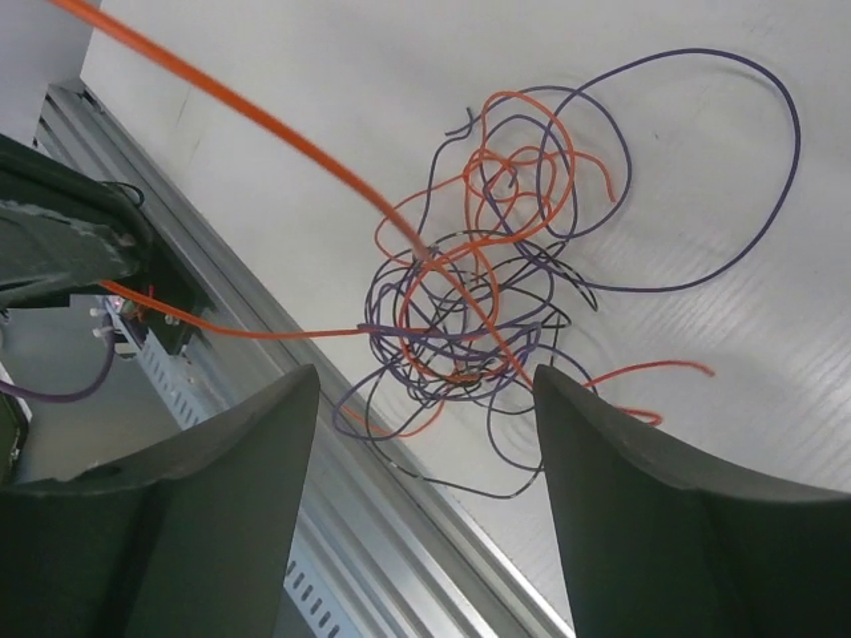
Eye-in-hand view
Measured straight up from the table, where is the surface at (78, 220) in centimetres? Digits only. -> 22.3
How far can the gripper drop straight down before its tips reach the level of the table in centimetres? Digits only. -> 15.0
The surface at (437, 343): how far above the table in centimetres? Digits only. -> 0.0
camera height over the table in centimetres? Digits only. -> 27.6
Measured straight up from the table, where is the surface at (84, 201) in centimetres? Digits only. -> 22.2
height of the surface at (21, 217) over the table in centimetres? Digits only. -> 23.2
